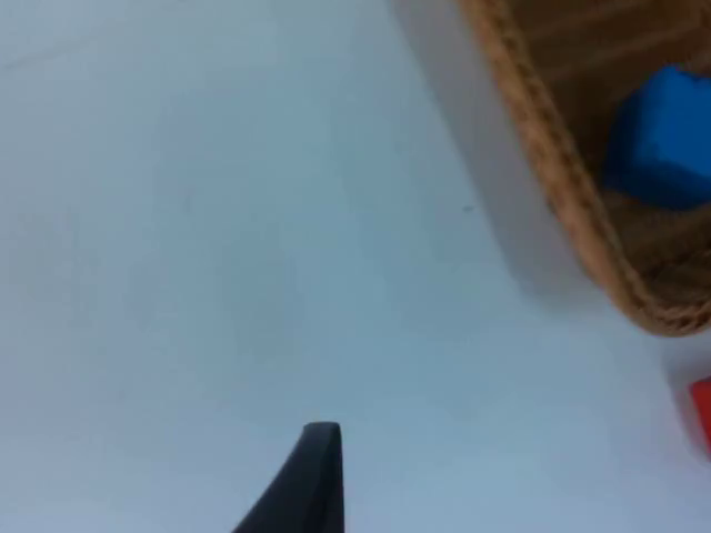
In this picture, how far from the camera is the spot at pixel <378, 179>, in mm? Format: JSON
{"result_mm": 381}

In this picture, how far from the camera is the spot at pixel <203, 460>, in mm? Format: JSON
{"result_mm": 347}

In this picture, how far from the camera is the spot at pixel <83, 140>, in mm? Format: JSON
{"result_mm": 364}

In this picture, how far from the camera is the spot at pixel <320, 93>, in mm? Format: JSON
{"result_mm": 384}

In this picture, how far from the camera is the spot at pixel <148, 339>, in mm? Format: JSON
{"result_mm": 353}

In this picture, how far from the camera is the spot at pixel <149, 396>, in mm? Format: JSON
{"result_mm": 349}

